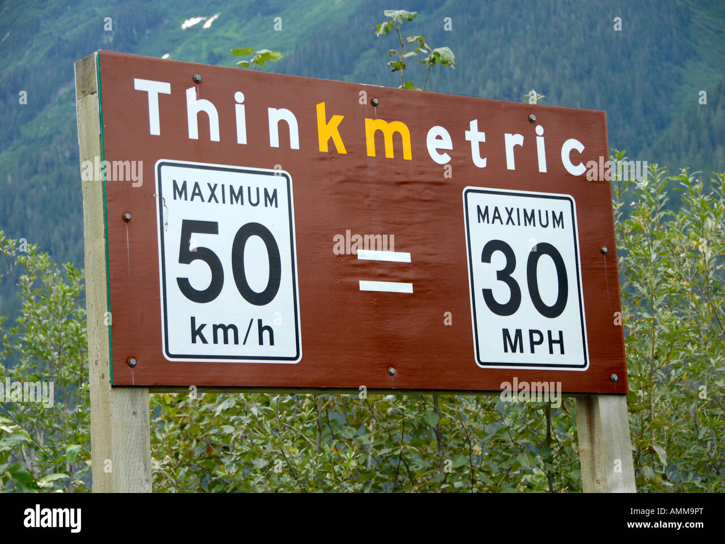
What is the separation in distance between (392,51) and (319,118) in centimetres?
228

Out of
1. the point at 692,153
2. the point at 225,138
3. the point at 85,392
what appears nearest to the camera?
the point at 225,138

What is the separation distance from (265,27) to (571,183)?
57.2 meters

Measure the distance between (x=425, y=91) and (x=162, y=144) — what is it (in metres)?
1.25

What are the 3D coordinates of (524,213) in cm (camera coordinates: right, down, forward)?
(68, -24, 420)

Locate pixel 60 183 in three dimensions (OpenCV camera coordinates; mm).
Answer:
(-16885, -4921, 55925)

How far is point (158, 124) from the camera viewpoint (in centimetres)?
357

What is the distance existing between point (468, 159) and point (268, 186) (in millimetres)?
925

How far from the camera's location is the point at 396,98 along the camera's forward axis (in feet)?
13.4

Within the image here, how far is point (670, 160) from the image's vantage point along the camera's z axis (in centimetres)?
3902

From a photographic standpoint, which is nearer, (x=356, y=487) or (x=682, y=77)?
(x=356, y=487)

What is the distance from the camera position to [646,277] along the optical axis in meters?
6.06

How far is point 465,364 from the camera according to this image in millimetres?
3871

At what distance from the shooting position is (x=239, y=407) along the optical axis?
20.0ft

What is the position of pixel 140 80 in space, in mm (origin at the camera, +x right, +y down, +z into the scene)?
(-792, -685, 3575)

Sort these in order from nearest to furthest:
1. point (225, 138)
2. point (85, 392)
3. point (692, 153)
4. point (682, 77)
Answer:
point (225, 138) → point (85, 392) → point (692, 153) → point (682, 77)

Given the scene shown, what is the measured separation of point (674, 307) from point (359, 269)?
3586 mm

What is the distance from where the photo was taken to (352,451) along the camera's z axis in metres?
5.36

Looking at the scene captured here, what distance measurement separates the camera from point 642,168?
5764 millimetres

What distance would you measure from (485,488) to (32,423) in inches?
232

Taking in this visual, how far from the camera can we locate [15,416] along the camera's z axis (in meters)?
9.54

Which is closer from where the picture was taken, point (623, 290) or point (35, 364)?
point (623, 290)

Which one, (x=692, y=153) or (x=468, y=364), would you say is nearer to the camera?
(x=468, y=364)
